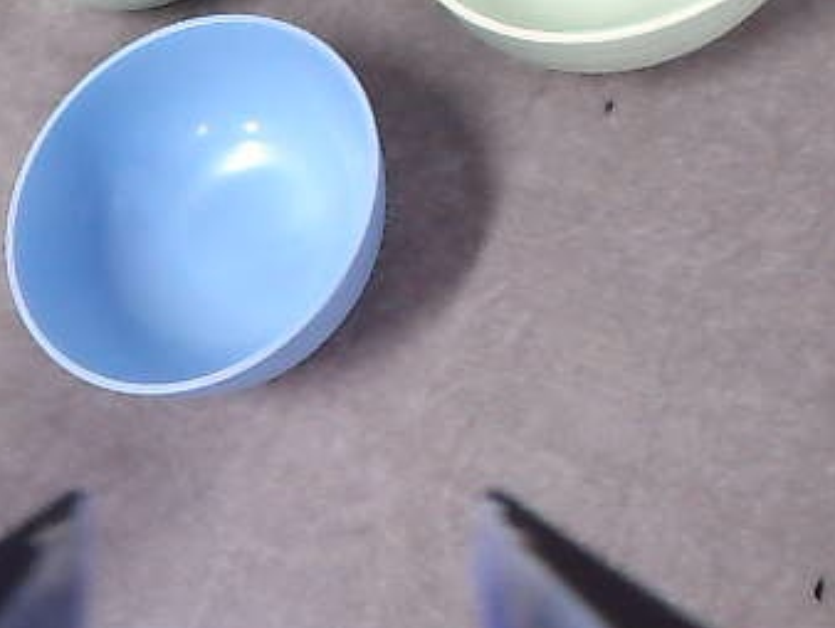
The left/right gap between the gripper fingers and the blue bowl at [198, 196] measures 3.4 centimeters to the left.
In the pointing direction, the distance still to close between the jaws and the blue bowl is 30.5 centimeters.
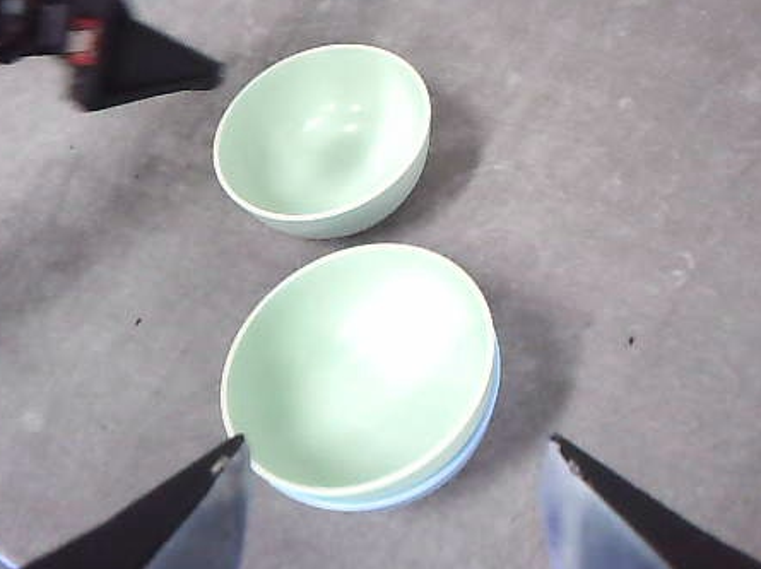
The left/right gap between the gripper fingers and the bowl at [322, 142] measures 5.1 centimeters to the left.
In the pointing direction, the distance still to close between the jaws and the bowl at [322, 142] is 41.5 centimeters.
